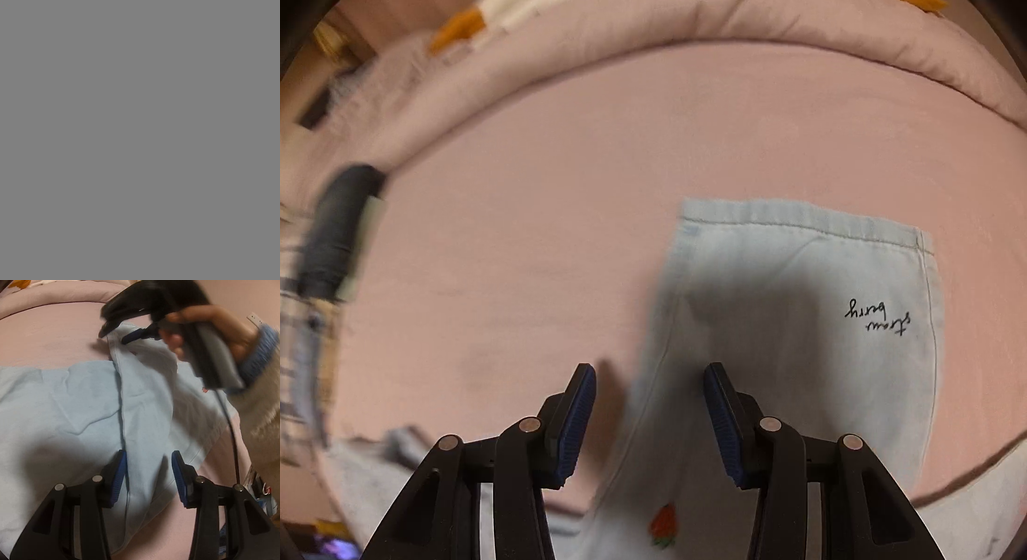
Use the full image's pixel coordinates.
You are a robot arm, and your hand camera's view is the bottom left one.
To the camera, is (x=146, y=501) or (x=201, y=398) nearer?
(x=146, y=501)

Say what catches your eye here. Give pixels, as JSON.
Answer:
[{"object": "rolled pink duvet", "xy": [50, 292]}, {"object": "dusty pink bedsheet", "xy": [43, 336]}]

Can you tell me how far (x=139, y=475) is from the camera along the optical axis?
108 millimetres

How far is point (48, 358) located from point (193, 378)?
0.251 m

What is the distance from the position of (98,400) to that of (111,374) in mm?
46

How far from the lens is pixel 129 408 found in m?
0.136

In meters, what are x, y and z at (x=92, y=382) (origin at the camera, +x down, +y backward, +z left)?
(-0.042, -0.139, 0.054)

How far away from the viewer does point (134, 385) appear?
5.91 inches

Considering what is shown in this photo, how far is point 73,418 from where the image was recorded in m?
0.110

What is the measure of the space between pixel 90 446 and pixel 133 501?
0.058 m

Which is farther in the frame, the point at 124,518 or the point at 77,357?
the point at 77,357

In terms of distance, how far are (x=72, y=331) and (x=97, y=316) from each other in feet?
0.372

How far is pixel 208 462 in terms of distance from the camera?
150 mm

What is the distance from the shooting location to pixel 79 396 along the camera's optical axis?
0.405ft

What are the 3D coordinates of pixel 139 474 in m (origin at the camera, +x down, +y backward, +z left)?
(0.047, -0.108, 0.001)

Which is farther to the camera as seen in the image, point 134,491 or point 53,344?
point 53,344

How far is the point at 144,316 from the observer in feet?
1.124

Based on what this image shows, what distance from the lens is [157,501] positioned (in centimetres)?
10.3
